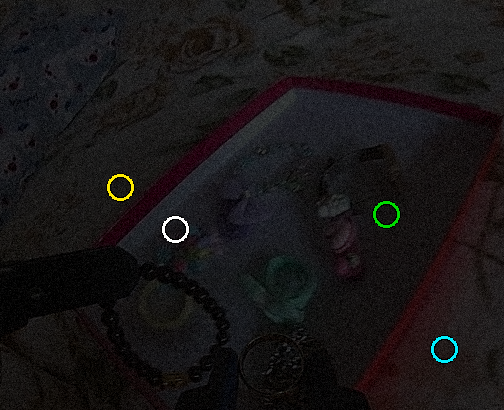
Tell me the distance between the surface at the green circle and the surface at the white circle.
6.3 inches
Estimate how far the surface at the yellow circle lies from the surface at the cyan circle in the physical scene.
13.6 inches
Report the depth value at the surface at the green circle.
8.9 inches
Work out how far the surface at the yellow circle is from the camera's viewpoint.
15.2 inches
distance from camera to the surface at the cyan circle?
5.9 inches
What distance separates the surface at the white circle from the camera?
11.4 inches
